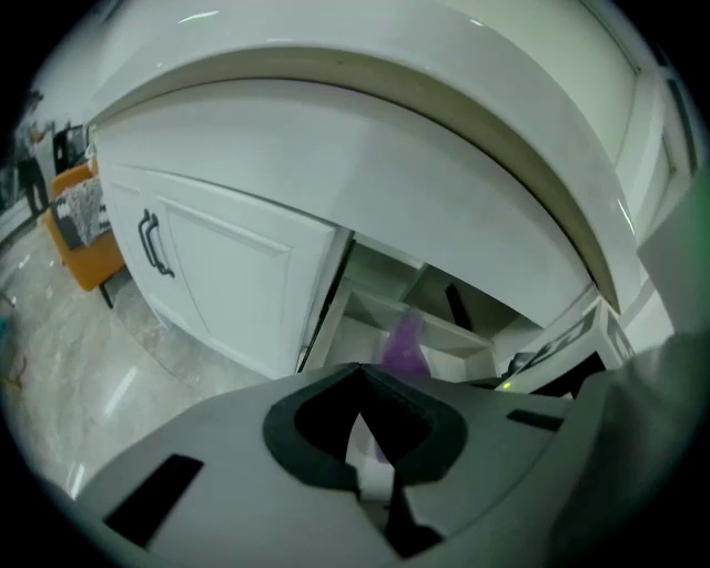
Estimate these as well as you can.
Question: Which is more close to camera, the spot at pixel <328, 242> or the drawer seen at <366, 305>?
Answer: the spot at pixel <328, 242>

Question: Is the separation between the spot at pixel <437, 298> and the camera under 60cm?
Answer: yes

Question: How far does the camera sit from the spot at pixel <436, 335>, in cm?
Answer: 21.3cm

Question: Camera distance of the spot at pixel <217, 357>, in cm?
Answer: 49.4cm

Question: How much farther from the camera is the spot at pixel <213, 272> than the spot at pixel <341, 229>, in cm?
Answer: 5.1cm

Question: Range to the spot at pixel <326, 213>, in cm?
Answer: 11.7cm

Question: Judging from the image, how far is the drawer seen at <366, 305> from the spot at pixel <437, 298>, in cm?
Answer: 31.7cm

